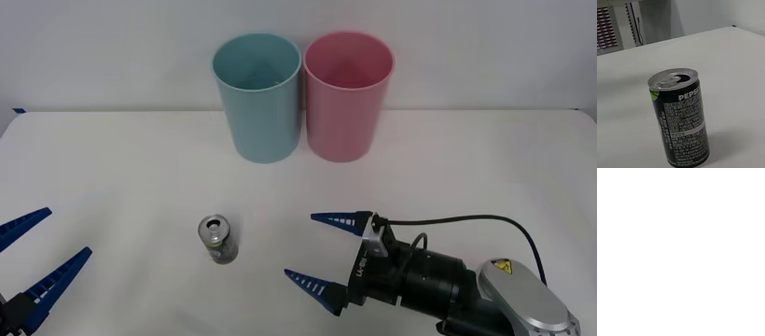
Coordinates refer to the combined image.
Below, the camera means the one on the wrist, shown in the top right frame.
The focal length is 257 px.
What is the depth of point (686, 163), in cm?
28.6
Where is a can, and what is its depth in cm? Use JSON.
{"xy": [679, 117], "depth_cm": 25.7}
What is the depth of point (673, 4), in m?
1.462
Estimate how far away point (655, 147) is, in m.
0.333
